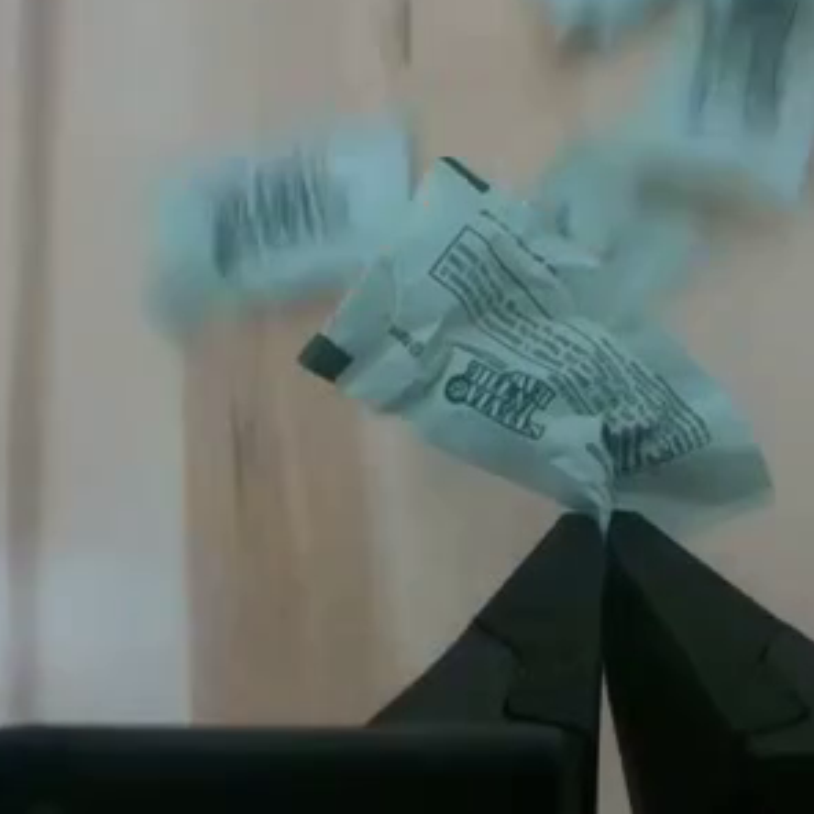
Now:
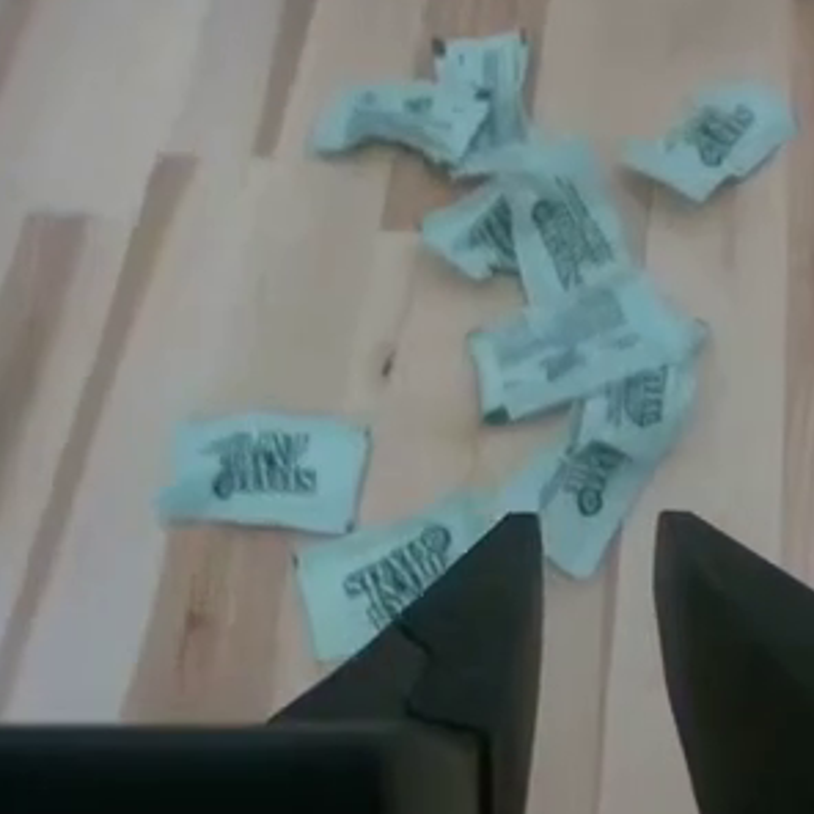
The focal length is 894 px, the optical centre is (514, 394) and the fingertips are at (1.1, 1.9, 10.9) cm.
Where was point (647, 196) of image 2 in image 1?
out of view
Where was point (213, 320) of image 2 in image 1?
[154, 54]
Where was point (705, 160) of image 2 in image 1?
out of view
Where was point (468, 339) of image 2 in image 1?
out of view
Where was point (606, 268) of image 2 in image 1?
out of view
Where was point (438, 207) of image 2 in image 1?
out of view
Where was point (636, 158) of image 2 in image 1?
out of view
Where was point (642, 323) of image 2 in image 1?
out of view
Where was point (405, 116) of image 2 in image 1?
out of view
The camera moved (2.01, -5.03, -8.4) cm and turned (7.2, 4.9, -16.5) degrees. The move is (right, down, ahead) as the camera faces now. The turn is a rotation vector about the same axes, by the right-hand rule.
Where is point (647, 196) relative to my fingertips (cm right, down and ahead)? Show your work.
Match in image 1: out of view, so can't triangulate
Depth by eye ~ 28.9 cm
Right of the camera = (x - centre x) * depth / focal length = (647 - 514) * 28.9 / 894 = 4.3 cm
Down from the camera = (y - centre y) * depth / focal length = (196 - 394) * 28.9 / 894 = -6.4 cm
Offset = (right, down, depth) - fingertips = (4.3, -6.4, 28.9) - (1.1, 1.9, 10.9) = (3.2, -8.3, 18.0) cm
Would the fingertips close on that exact spot? no
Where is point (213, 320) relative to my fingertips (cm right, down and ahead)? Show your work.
Match in image 1: (154, 54)
Lens distortion: small
Without the rotation = (154, 54) rotated by (-7.2, -4.9, 16.5) degrees = (178, 71)
Shift in y = 71 - 320 = -249 px
Pixels from centre = 71 - 394 = -323 px
Depth = (focal length * move down - pixels from centre * move ahead) / shift = (894 * (-5.03) - (-323) * (-8.4)) / (-249) = (-4496.82 - 2713.2) / (-249) = -7210.02 / (-249) = 29.0 cm
Right of the camera = (x - centre x) * depth / focal length = (213 - 514) * 29.0 / 894 = -9.8 cm
Down from the camera = (y - centre y) * depth / focal length = (320 - 394) * 29.0 / 894 = -2.4 cm
Offset = (right, down, depth) - fingertips = (-9.8, -2.4, 29.0) - (1.1, 1.9, 10.9) = (-10.9, -4.3, 18.1) cm
Would the fingertips close on that exact spot? no
